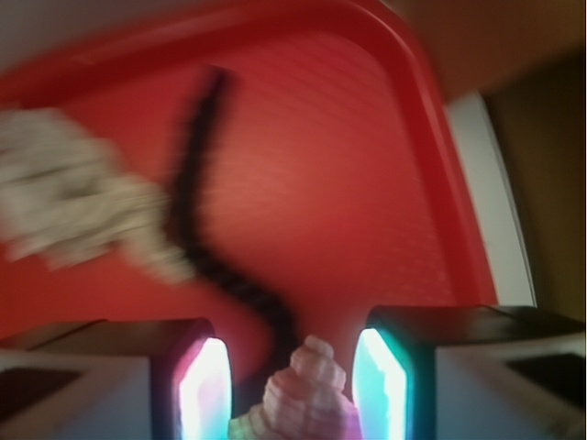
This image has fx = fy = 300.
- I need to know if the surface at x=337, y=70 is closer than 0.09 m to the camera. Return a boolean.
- False
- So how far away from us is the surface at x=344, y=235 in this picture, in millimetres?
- Approximately 161 mm.
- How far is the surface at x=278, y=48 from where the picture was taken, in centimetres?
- Approximately 14.9 cm.
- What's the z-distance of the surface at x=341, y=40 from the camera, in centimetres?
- Approximately 15.4 cm.
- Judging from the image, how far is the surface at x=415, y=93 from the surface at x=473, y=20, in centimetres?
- Approximately 4.1 cm.
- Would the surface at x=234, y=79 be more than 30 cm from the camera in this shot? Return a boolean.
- False
